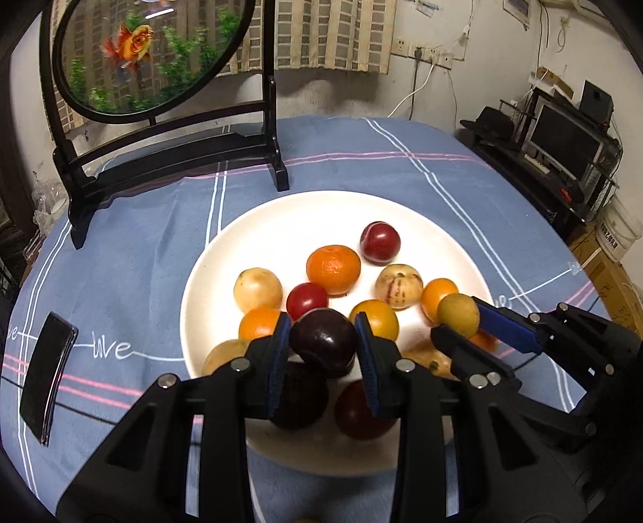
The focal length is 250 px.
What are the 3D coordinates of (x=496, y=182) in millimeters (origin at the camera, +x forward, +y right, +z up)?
(365, 329, 138)

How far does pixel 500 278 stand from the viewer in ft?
0.732

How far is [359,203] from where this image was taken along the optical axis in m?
0.258

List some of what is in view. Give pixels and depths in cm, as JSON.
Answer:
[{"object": "dark plum", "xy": [323, 336], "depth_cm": 10.3}, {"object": "blue tablecloth", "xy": [133, 257], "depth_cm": 22.2}, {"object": "white plate", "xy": [281, 225], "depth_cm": 24.0}]

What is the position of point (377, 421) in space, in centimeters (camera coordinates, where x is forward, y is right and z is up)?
(11.2, 3.1, -9.3)

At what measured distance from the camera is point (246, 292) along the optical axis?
6.58 inches

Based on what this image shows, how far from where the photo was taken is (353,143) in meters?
0.401

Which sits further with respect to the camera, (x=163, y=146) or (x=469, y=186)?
(x=163, y=146)

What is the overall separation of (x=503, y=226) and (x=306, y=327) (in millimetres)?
323

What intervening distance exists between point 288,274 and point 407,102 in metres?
1.058

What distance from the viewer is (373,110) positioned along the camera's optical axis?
36.42 inches

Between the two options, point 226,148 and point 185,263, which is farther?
point 226,148

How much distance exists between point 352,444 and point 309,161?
0.355m

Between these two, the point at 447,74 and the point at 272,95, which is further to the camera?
the point at 447,74

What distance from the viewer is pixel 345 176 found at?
0.333 meters

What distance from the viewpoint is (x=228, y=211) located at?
288 millimetres

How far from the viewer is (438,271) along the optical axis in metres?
0.220

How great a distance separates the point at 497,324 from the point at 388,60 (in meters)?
0.923
